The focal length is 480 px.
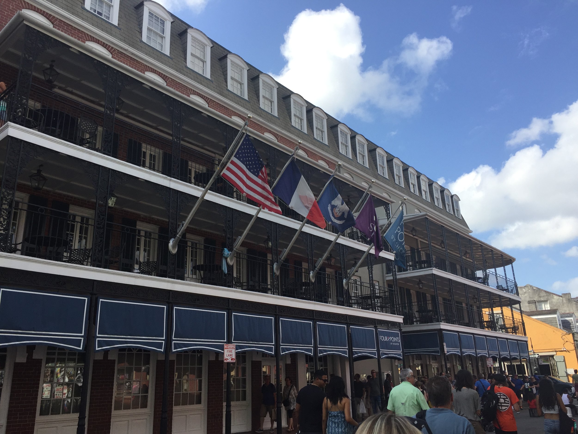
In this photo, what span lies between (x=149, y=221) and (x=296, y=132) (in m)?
10.1

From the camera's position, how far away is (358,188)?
72.5ft

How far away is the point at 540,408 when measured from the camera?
796 cm

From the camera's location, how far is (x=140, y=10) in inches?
700

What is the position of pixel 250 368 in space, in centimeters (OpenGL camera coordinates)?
(-145, -578, -1814)

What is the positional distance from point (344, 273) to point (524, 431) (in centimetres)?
819

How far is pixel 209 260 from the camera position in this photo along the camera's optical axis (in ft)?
57.1

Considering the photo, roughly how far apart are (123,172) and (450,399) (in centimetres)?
1054

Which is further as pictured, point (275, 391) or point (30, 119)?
point (275, 391)

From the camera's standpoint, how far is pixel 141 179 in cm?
1317

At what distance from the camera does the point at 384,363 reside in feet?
86.2

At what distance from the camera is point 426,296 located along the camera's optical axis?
3117 cm

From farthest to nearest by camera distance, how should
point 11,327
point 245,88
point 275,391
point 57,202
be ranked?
point 245,88, point 275,391, point 57,202, point 11,327

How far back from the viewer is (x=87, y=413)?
1290 centimetres

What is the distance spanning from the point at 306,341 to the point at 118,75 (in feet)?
34.7

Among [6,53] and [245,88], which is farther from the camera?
[245,88]

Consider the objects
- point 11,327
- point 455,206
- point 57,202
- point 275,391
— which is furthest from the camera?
point 455,206

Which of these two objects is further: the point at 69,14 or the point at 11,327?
the point at 69,14

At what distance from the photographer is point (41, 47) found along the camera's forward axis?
1157cm

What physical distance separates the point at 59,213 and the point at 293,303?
26.1 feet

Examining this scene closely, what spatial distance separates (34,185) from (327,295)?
12.6 metres

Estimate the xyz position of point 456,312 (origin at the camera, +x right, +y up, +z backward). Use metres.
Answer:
(11.41, -6.45, -32.34)

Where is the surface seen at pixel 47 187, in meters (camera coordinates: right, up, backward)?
(-7.02, 0.85, -13.85)
